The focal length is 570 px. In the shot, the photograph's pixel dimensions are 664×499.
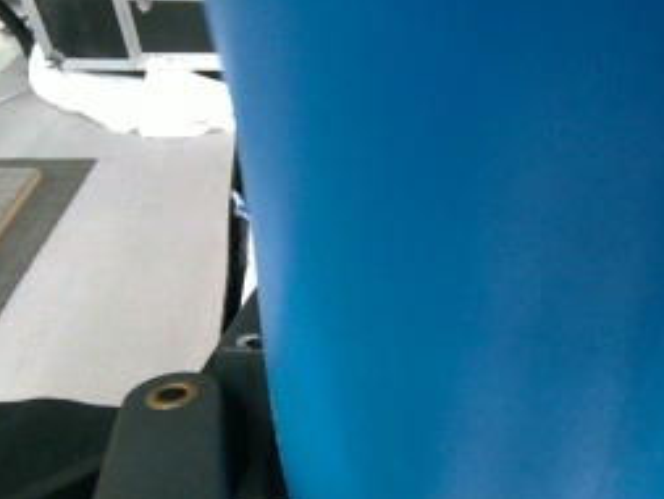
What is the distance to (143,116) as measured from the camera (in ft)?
5.513

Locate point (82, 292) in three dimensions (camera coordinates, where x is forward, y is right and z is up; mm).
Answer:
(1240, -507, -90)

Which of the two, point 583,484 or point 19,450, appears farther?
point 19,450

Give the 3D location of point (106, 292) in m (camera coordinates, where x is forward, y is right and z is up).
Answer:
(1.235, -0.458, -0.090)

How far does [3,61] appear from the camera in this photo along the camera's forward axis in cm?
205.8

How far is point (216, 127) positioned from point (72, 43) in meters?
0.483

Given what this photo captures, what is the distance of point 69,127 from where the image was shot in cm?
175.5

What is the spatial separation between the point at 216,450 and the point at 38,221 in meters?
1.517

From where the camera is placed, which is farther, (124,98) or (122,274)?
(124,98)

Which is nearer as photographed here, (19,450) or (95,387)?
(19,450)

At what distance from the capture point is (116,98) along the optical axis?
5.571 ft

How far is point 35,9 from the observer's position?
168.8 cm

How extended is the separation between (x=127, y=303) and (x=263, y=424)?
119.9cm

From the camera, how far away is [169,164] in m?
1.589

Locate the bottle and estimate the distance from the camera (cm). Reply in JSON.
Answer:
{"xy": [531, 211], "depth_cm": 4.0}

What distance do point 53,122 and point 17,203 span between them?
41.8 cm

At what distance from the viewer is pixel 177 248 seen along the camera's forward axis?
4.346 feet

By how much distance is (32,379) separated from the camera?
1.078 m
